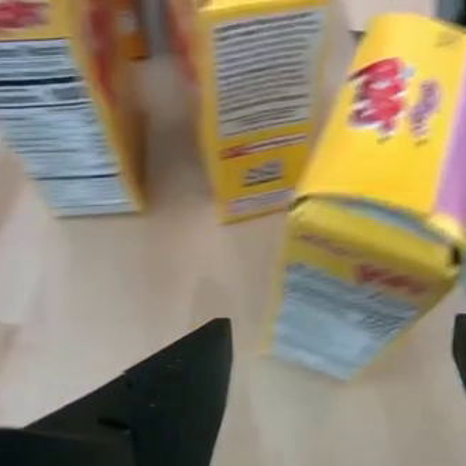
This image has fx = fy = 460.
What about the yellow box at (249, 43), within 0.04m of the jaw tips?
no
